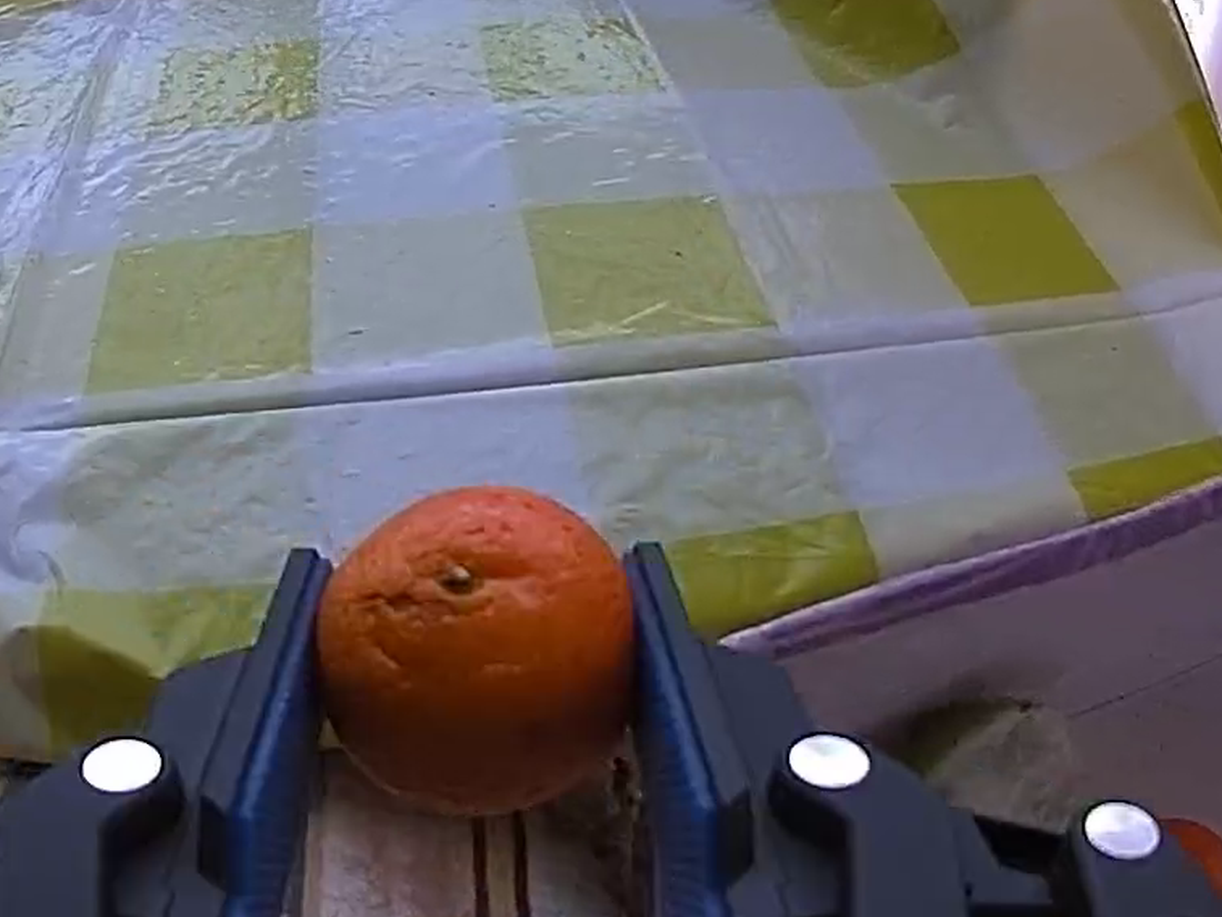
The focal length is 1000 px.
(1) So to get the small orange fruit at (480, 623) to the yellow checked cloth at (614, 47), are we moving it closer to the camera or farther from the camera?
A) closer
B) farther
Solution: B)
(2) Direction in the image for moving the small orange fruit at (480, 623) to the yellow checked cloth at (614, 47)? Choose up or down.
A) down
B) up
Solution: B)
(3) Is the small orange fruit at (480, 623) thinner than 7.8 cm in width?
A) No
B) Yes
Solution: B)
